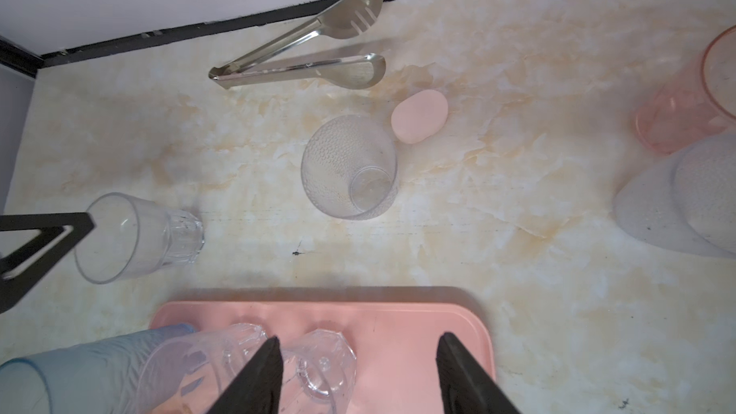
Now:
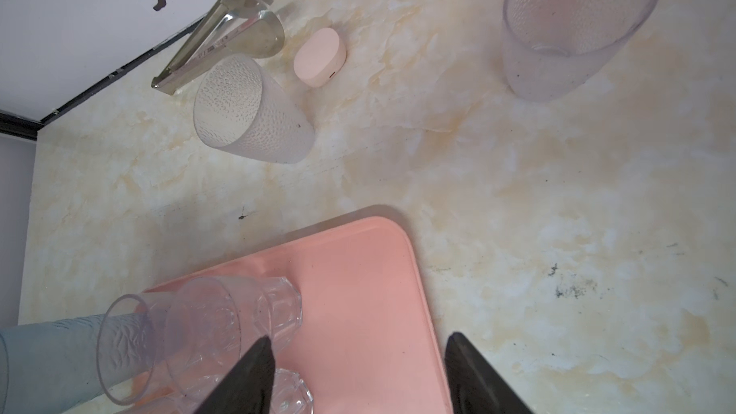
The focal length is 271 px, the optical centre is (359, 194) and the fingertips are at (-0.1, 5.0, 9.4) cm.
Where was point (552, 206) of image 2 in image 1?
[633, 343]
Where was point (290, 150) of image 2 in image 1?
[371, 204]
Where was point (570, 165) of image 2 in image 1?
[658, 310]
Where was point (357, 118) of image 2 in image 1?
[445, 190]
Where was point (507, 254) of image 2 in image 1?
[582, 376]
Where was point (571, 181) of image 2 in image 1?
[656, 325]
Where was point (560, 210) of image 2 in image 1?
[640, 350]
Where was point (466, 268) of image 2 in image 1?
[538, 378]
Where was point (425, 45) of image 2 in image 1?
[532, 140]
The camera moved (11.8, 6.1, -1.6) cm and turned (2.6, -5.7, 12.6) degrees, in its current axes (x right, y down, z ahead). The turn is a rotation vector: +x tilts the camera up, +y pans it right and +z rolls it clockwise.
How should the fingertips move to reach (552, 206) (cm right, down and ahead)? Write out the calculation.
Match in image 1: (633, 343)
Lens distortion: small
With the camera's turn undone = (633, 343) rotated by (-2.6, 5.7, -12.6) degrees = (734, 302)
Shift in x = 734 - 552 = 182 px
Pixels from centre = 734 - 359 = 375 px
Depth = (focal length · move right - pixels from centre · move ahead) / shift = (271 · 11.8 - 375 · (-1.6)) / 182 = (3197.8 - (-600)) / 182 = 3797.8 / 182 = 20.9 cm
Right of the camera = (x - centre x) · depth / focal length = (552 - 359) · 20.9 / 271 = 14.9 cm
Down from the camera = (y - centre y) · depth / focal length = (206 - 194) · 20.9 / 271 = 0.9 cm
From the fingertips = (right, down, depth) - fingertips = (14.9, 0.9, 20.9) - (-0.1, 5.0, 9.4) = (15.0, -4.1, 11.5) cm
Between the fingers? no
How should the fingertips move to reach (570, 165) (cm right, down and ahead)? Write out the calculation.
Match in image 1: (658, 310)
Lens distortion: small
With the camera's turn undone = (658, 310) rotated by (-2.6, 5.7, -12.6) degrees = (755, 259)
Shift in x = 755 - 570 = 185 px
Pixels from centre = 755 - 359 = 396 px
Depth = (focal length · move right - pixels from centre · move ahead) / shift = (271 · 11.8 - 396 · (-1.6)) / 185 = (3197.8 - (-633.6)) / 185 = 3831.4 / 185 = 20.7 cm
Right of the camera ≈ 16.2 cm
Down from the camera ≈ -2.0 cm
From the fingertips = (right, down, depth) - fingertips = (16.2, -2.0, 20.7) - (-0.1, 5.0, 9.4) = (16.3, -7.0, 11.3) cm
Between the fingers? no
